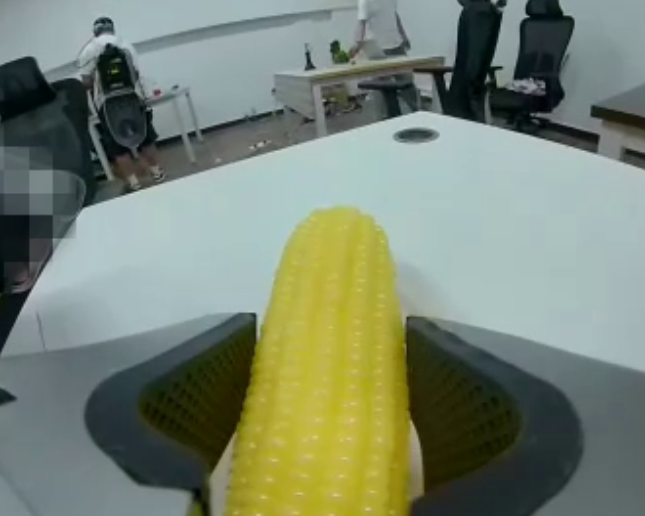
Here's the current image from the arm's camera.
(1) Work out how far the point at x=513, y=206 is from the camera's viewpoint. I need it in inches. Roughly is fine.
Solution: About 9in.
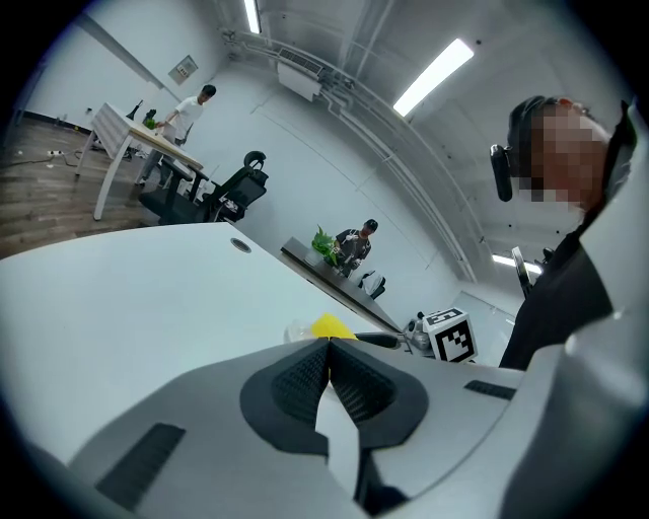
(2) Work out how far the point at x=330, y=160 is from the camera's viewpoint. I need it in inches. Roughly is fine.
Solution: About 100in.
